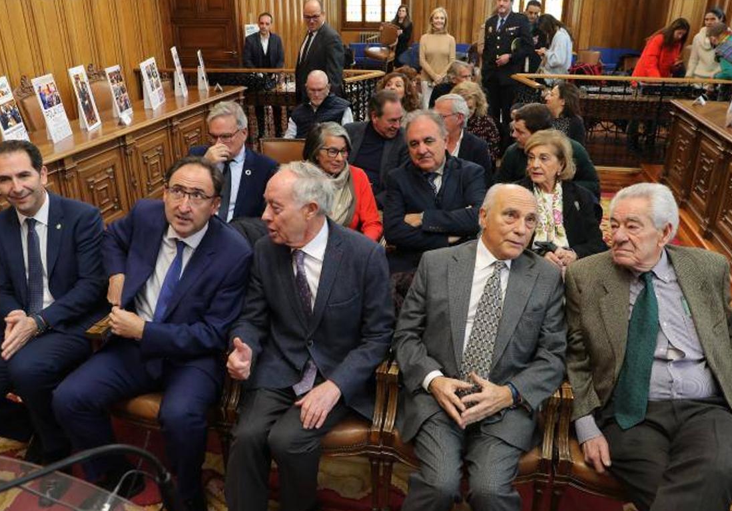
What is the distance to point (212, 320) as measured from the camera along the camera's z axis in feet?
6.74

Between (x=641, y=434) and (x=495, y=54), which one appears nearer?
(x=641, y=434)

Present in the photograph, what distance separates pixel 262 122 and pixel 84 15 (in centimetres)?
212

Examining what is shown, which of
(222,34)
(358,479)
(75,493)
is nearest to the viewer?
(75,493)

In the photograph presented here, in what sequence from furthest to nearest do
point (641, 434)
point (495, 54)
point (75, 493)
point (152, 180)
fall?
1. point (495, 54)
2. point (152, 180)
3. point (641, 434)
4. point (75, 493)

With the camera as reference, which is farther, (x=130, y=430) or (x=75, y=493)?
(x=130, y=430)

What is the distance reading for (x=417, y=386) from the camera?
6.28 feet

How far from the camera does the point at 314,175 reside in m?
1.95

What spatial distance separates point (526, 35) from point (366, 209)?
175 inches

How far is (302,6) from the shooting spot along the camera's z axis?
10.8 metres

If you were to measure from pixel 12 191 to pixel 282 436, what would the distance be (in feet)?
4.46

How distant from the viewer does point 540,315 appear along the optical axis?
1.93 metres

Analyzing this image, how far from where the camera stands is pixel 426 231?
8.91 feet

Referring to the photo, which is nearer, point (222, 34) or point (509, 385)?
point (509, 385)

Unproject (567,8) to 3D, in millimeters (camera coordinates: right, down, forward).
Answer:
(4124, -5058, 12154)

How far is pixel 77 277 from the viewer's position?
2345 millimetres

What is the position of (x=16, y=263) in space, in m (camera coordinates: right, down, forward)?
(-1.34, 0.03, 2.25)

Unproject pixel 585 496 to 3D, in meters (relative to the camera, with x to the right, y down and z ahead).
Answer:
(0.80, 0.88, 2.16)

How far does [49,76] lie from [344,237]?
120 inches

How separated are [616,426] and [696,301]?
47 cm

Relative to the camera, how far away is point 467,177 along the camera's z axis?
284cm

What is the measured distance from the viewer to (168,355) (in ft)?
6.65

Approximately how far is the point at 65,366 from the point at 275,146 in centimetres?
193
